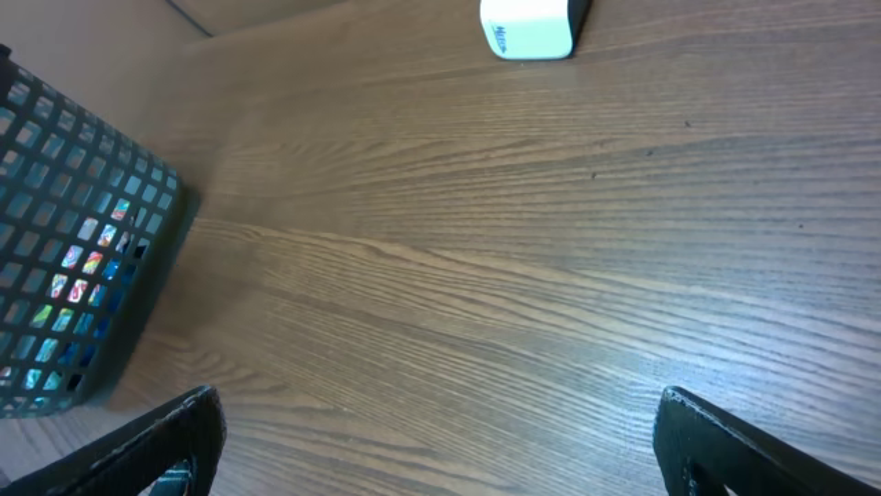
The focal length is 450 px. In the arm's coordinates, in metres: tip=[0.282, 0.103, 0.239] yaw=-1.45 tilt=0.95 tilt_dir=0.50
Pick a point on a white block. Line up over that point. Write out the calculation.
White block: pixel (526, 26)
Spot straight below the gripper: (606, 437)
Offset right in the picture ≈ -0.016 m
Offset up in the picture ≈ 0.351 m
Picture right, in the arm's axes = (cos(yaw), sin(yaw)) = (cos(-1.45), sin(-1.45)) = (0.121, -0.993)
Picture up, in the arm's axes = (-sin(yaw), cos(yaw)) = (0.993, 0.121)
Move = offset right × picture right + offset up × picture up = -0.016 × (0.121, -0.993) + 0.351 × (0.993, 0.121) = (0.347, 0.058) m
New position = tip + move = (0.282, 0.103) + (0.347, 0.058) = (0.629, 0.161) m
Distance to move = √(0.347² + 0.058²) = 0.352 m
Lined up to begin with (within 0.02 m)? 0.352 ≥ 0.02, so no
